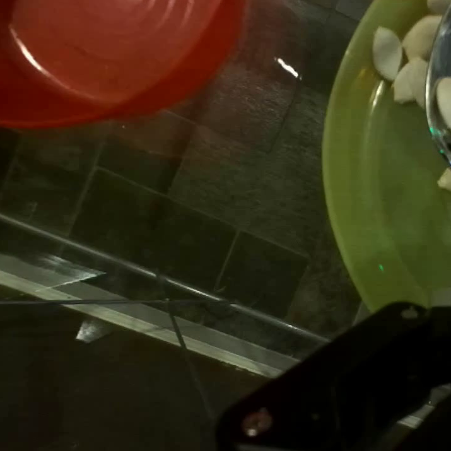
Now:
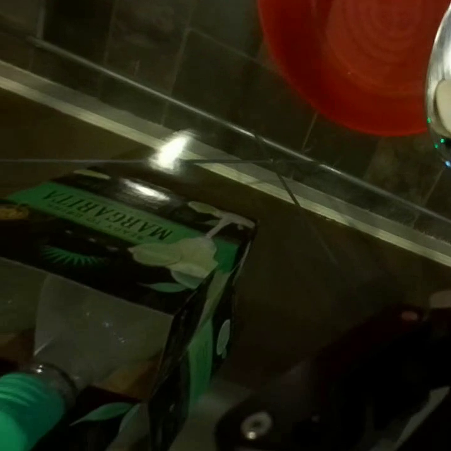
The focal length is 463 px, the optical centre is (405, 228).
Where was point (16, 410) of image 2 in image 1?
out of view
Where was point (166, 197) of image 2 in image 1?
out of view
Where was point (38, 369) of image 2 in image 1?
out of view
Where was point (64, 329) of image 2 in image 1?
out of view
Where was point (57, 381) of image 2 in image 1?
out of view
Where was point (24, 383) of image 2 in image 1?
out of view
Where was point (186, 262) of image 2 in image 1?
out of view
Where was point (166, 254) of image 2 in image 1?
out of view
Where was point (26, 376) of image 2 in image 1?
out of view
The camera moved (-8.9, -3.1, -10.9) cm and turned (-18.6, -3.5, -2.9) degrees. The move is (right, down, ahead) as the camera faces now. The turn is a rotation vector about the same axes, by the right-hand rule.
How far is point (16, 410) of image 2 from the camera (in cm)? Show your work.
In image 1: out of view, so can't triangulate
Estimated depth ≈ 16.7 cm
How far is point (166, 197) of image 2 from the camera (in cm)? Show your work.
In image 1: out of view, so can't triangulate
Estimated depth ≈ 29.1 cm
